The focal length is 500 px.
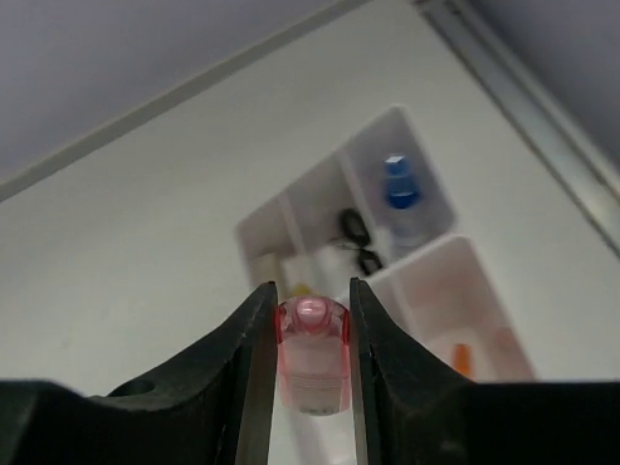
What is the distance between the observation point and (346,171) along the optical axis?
33.1 centimetres

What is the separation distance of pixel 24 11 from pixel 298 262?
319mm

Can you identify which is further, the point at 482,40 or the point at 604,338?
the point at 482,40

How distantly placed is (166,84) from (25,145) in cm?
16.5

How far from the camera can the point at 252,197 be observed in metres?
0.469

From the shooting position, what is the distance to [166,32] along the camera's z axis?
0.502 metres

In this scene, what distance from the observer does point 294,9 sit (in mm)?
541

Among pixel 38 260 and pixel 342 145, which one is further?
pixel 38 260

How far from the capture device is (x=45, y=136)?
550 mm

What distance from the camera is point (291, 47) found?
529mm

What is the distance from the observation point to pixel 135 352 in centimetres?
44.0

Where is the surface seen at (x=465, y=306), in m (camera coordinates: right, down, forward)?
(0.104, 0.049, 0.327)

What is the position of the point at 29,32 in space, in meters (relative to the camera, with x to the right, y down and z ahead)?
(-0.249, -0.179, 0.448)

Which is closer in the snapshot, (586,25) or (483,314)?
(483,314)

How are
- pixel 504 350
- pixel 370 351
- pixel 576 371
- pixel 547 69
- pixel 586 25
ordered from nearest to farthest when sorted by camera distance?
1. pixel 370 351
2. pixel 504 350
3. pixel 576 371
4. pixel 586 25
5. pixel 547 69

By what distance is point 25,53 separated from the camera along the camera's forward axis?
464mm

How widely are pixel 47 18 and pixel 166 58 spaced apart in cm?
11.7

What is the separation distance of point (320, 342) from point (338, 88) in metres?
0.389

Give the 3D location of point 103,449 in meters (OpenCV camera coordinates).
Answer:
(-0.018, 0.019, 0.045)

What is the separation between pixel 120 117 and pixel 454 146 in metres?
0.364

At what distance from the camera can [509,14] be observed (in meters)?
0.468

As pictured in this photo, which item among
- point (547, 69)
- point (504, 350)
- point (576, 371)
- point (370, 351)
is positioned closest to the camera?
point (370, 351)

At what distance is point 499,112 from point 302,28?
0.234 m
